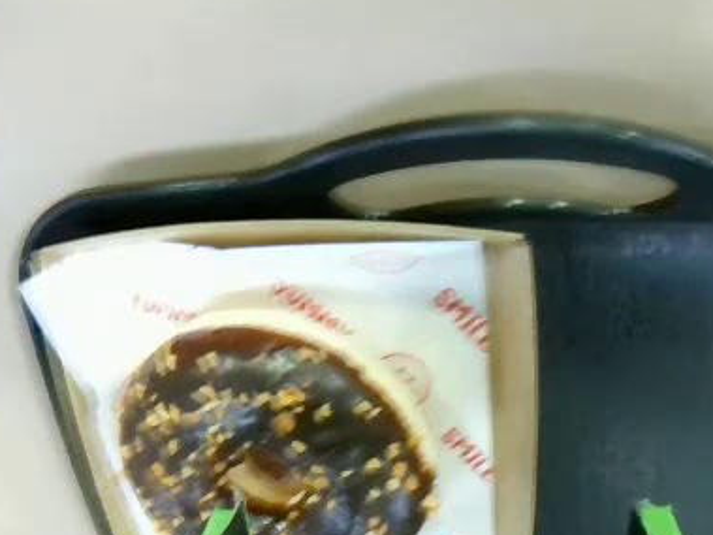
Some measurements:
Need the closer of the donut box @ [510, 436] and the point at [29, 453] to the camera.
The donut box @ [510, 436].
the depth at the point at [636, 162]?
5.5 inches.
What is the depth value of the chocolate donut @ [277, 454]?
6.9 inches.
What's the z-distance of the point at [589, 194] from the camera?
6.6 inches.
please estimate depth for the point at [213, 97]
7.3 inches.
